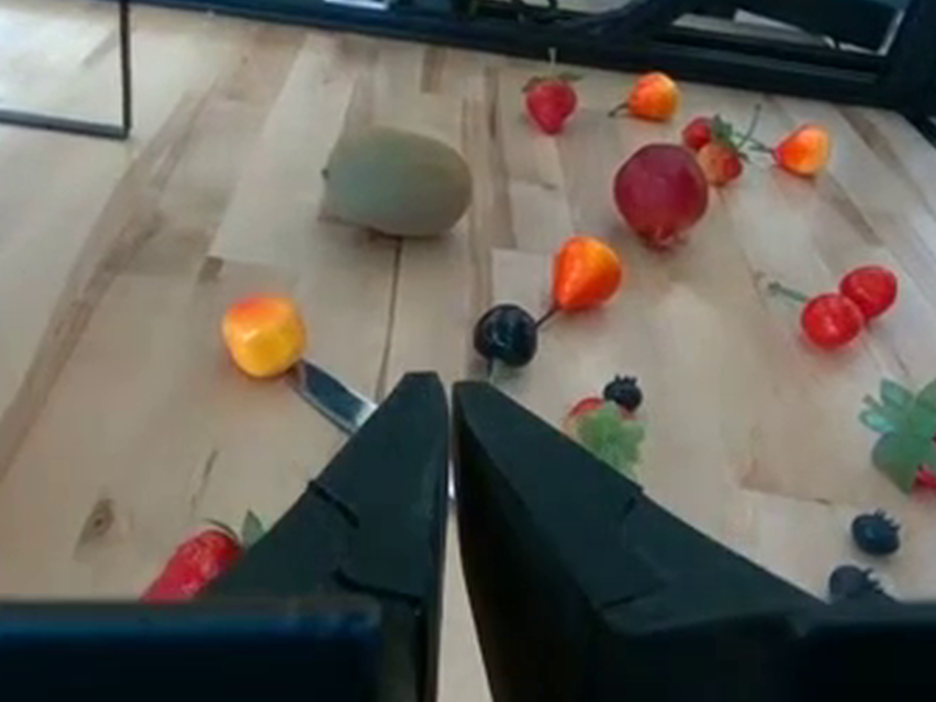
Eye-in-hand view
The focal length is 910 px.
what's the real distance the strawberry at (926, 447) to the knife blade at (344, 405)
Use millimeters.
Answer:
213 mm
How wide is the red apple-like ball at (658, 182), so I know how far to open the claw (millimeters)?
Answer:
43 mm
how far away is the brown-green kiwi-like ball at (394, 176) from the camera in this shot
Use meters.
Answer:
0.422 m
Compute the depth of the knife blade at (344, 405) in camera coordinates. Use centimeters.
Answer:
33.5 cm
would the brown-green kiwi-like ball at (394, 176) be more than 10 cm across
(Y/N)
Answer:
N
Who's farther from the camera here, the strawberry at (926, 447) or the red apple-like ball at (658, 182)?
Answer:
the red apple-like ball
